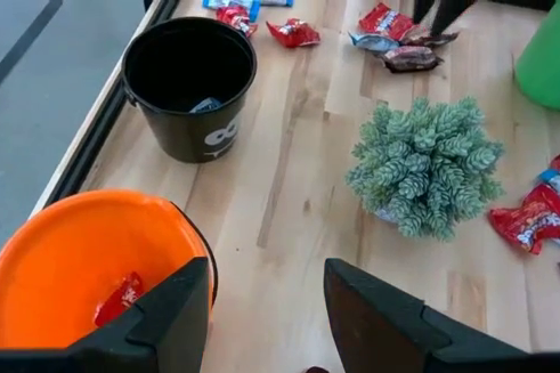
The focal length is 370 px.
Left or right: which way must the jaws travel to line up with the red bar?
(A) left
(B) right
(A) left
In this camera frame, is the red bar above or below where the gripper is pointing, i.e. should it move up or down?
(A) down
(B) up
(A) down
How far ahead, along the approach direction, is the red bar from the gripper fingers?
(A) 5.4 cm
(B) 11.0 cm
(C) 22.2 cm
(C) 22.2 cm
